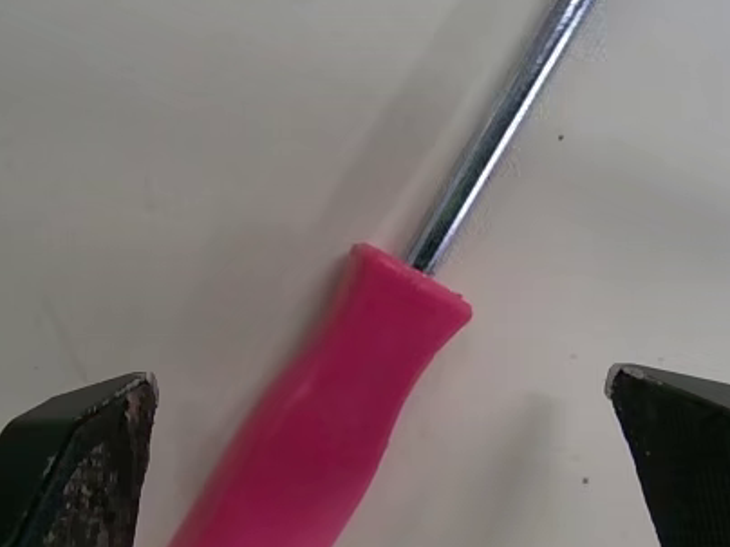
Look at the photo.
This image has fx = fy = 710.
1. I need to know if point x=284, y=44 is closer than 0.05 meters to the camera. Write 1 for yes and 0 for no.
0
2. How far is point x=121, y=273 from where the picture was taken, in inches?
I'd say 4.1 inches.
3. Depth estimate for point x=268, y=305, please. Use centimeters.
Somewhere near 10.8 centimeters.
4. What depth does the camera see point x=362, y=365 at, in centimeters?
Approximately 10.8 centimeters.
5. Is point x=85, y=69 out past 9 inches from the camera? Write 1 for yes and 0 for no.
0
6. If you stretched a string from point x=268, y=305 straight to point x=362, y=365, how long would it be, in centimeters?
About 1.7 centimeters.
